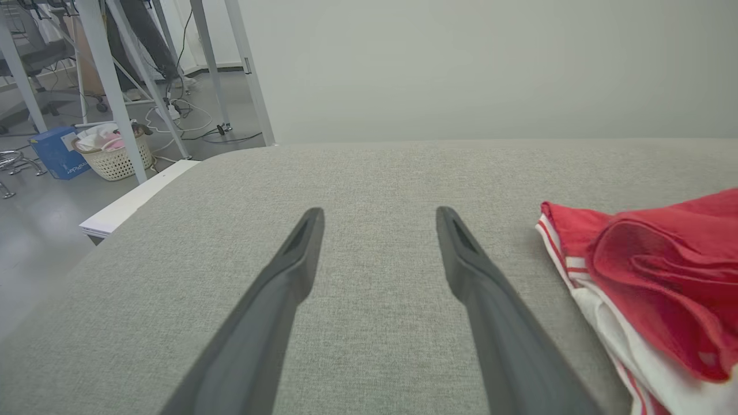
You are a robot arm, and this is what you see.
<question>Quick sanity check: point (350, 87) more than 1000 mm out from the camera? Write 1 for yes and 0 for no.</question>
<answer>0</answer>
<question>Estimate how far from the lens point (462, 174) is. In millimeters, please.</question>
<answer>339 mm.</answer>
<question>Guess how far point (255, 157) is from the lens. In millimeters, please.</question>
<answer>446 mm.</answer>
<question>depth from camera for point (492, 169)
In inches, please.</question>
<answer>13.6 in.</answer>
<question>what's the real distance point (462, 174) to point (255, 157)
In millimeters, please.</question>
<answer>315 mm.</answer>
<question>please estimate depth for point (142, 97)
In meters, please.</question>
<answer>2.170 m.</answer>
